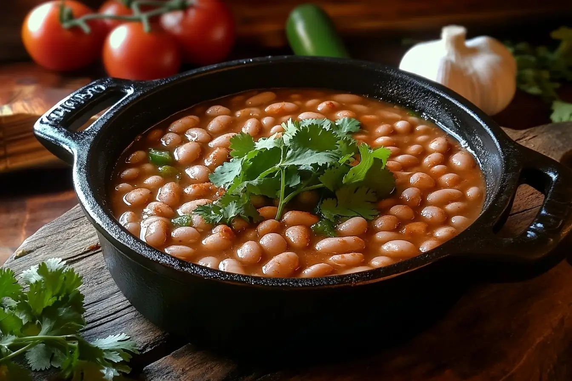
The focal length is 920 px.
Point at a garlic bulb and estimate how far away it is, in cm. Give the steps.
Pixel: (467, 67)
Edges: (412, 46), (516, 86)
Size in pixels = sqrt((516 - 412)^2 + (86 - 46)^2) = 111 px
Actual size: about 6.3 cm
Distance = focal length * actual size / size in pixels = 920 * 6.3 / 111 = 52.2 cm
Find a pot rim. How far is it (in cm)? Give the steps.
Pixel: (327, 281)
Edges: (80, 199), (516, 179)
Size in pixels = sqrt((516 - 80)^2 + (199 - 179)^2) = 436 px
Actual size: about 16.1 cm
Distance = focal length * actual size / size in pixels = 920 * 16.1 / 436 = 34.0 cm
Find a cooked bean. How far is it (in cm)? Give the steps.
Pixel: (340, 245)
Edges: (316, 246), (365, 244)
Size in pixels = sqrt((365 - 316)^2 + (246 - 244)^2) = 49 px
Actual size: about 2.0 cm
Distance = focal length * actual size / size in pixels = 920 * 2.0 / 49 = 37.6 cm
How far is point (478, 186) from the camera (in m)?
0.401
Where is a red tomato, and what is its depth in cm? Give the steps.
Pixel: (141, 53)
Edges: (103, 49), (180, 56)
Size in pixels = sqrt((180 - 103)^2 + (56 - 49)^2) = 77 px
Actual size: about 4.7 cm
Distance = focal length * actual size / size in pixels = 920 * 4.7 / 77 = 56.2 cm
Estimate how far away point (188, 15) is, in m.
0.590
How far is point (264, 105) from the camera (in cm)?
45.6
